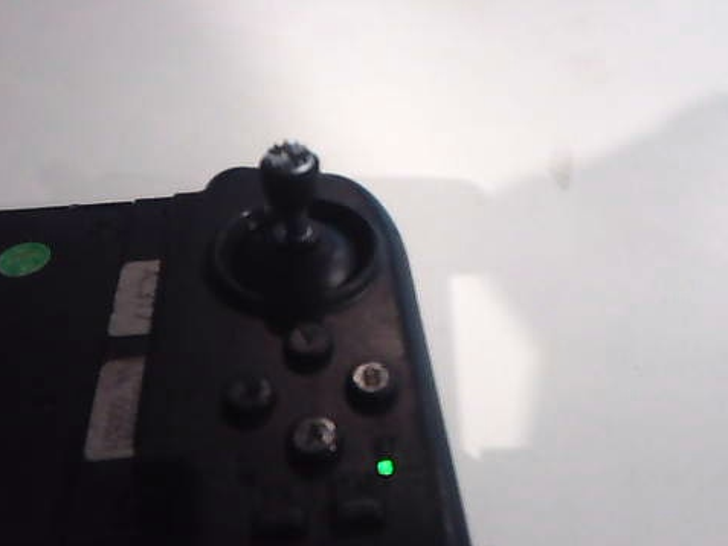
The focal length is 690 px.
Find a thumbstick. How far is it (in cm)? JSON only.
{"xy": [289, 168], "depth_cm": 10.6}
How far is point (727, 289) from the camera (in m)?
0.178
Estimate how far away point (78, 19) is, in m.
0.234
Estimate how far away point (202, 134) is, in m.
0.203
